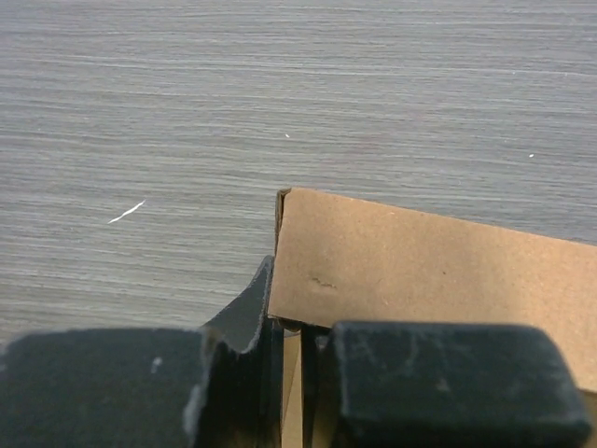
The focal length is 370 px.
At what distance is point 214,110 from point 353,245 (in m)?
0.204

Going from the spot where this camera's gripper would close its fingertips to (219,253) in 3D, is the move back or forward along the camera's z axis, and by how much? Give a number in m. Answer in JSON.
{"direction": "forward", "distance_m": 0.066}

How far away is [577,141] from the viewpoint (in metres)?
0.228

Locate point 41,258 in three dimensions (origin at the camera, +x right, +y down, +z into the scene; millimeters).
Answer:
(-157, 19, 221)

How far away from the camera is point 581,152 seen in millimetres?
225

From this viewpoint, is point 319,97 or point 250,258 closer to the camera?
point 250,258

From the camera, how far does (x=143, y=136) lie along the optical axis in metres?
0.246

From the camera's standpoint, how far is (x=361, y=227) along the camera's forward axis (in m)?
0.078

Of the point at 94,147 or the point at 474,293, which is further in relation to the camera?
the point at 94,147

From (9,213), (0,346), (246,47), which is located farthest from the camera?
(246,47)

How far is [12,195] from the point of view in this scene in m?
0.236

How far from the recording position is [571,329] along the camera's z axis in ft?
0.240

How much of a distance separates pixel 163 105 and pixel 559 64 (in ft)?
0.898

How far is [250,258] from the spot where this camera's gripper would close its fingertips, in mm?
69

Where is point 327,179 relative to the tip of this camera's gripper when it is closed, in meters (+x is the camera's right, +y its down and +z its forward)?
(0.021, -0.047, 0.079)

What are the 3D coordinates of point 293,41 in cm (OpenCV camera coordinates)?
(-0.4, -13.5, 26.7)

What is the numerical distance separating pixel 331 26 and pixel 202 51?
97 mm

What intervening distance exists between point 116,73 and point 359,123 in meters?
0.182

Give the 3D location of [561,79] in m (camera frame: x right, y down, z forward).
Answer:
(0.176, -0.098, 0.244)

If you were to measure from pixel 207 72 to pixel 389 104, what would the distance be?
0.429 ft

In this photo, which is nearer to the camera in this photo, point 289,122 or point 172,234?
point 172,234

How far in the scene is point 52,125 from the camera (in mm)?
254

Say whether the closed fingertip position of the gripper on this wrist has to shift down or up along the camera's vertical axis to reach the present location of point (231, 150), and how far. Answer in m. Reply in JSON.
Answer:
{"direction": "up", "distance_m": 0.067}

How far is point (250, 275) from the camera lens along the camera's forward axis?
210mm

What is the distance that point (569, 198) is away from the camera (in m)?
0.215

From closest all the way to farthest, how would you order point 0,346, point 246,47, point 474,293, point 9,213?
point 474,293
point 0,346
point 9,213
point 246,47

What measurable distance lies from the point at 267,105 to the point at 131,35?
0.128 metres
